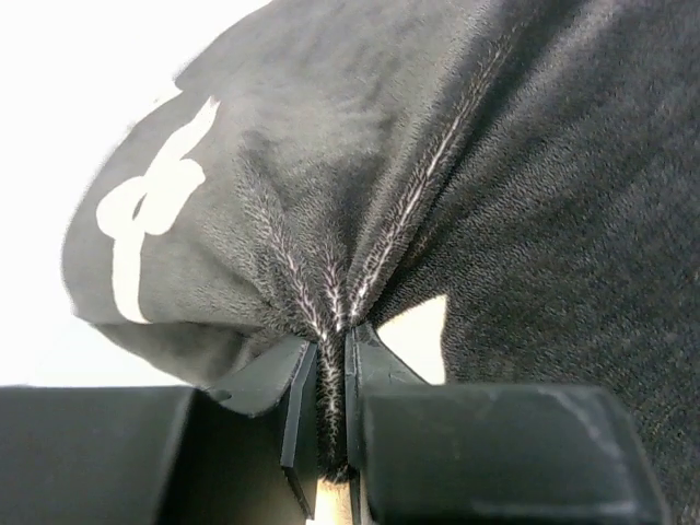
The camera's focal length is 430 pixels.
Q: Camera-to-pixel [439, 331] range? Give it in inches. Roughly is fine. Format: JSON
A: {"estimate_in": 5}
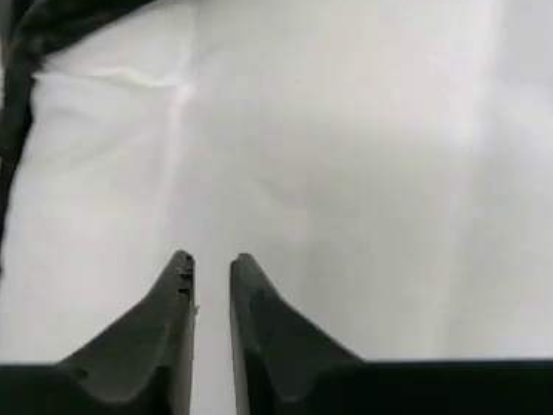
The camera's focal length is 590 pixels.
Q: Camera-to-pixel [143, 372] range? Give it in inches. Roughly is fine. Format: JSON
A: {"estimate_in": 3}
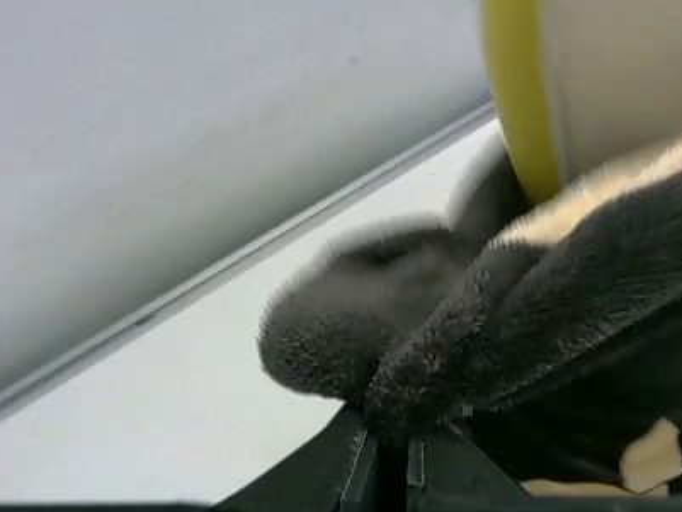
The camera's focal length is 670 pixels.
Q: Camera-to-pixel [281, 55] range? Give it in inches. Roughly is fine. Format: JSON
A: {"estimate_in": 24}
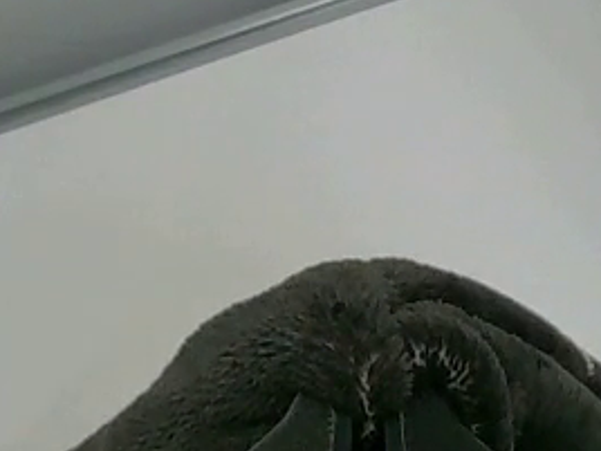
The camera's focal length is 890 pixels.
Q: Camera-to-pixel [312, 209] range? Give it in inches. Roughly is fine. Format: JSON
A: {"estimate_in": 20}
